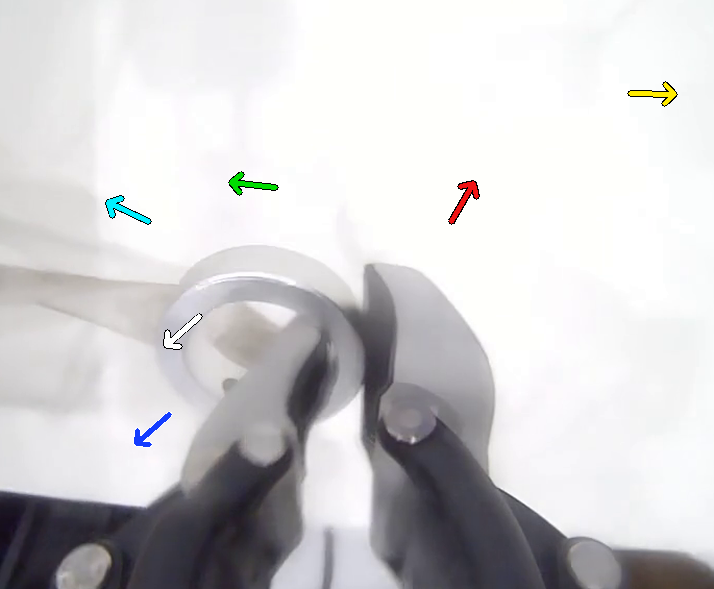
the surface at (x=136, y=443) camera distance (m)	0.268
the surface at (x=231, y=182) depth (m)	0.227
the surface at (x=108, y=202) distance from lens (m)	0.228
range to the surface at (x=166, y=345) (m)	0.237
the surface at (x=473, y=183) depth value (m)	0.230
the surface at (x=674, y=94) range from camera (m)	0.219
